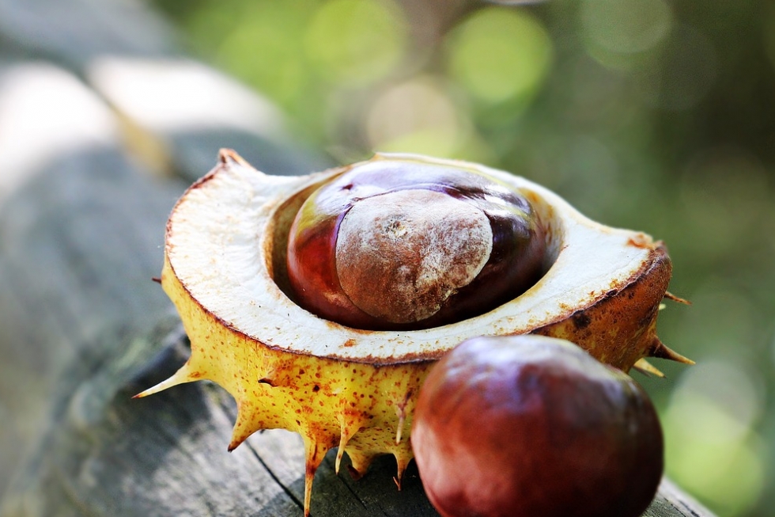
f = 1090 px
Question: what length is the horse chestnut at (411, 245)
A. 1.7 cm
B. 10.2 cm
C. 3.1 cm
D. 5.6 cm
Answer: C

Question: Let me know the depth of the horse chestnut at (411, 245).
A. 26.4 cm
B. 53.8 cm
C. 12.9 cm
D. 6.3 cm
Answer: C

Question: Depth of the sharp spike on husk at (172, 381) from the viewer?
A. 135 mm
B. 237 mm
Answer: A

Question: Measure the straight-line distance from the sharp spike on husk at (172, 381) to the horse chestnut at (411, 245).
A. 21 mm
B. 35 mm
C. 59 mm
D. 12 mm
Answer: B

